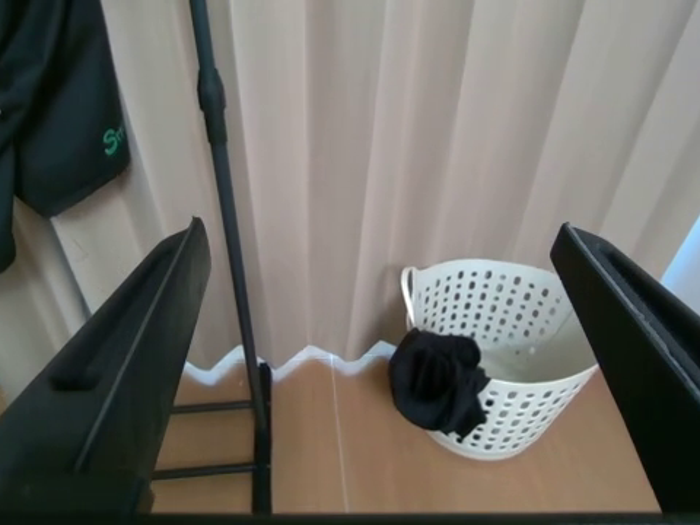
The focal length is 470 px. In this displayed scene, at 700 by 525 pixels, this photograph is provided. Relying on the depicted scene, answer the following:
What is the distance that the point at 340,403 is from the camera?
3.911 ft

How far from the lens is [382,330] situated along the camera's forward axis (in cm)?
128.3

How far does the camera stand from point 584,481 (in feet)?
3.476

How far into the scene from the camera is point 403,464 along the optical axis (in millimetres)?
1074

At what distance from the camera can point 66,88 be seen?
25.78 inches

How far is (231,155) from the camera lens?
868mm

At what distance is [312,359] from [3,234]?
0.807 meters

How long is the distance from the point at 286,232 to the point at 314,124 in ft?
0.787

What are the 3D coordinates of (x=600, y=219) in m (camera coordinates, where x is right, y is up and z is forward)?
(0.561, 0.096, 1.057)

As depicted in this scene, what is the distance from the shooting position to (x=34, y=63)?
0.599m

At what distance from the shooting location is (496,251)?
1.135 meters

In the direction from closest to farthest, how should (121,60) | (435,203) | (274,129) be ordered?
(121,60), (274,129), (435,203)

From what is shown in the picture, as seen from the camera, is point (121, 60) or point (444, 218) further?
point (444, 218)

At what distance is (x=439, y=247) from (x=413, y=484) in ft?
1.739

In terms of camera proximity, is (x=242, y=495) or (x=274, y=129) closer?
(x=274, y=129)

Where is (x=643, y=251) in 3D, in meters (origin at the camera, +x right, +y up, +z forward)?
(0.712, 0.026, 1.141)

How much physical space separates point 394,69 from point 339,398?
2.601 feet

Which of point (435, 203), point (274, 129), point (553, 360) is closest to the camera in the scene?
point (274, 129)

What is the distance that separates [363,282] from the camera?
109.6cm

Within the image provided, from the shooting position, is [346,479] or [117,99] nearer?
[117,99]

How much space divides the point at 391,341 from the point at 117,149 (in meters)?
0.832

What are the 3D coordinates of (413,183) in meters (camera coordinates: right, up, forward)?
(0.132, 0.165, 0.984)

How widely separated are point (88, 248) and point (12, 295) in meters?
0.259
